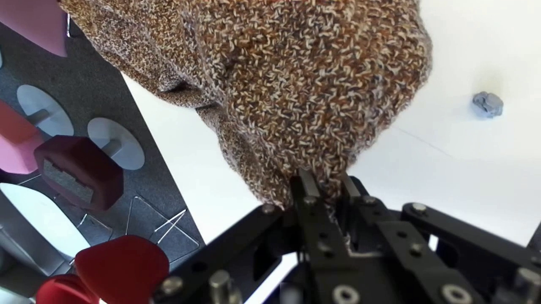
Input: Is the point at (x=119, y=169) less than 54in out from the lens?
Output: No.
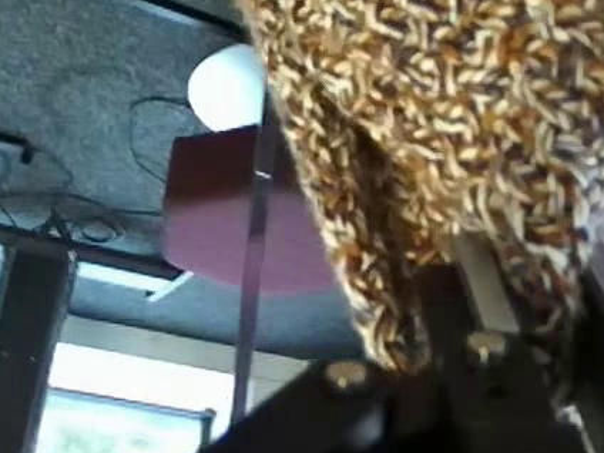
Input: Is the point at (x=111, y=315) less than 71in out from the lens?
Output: No.
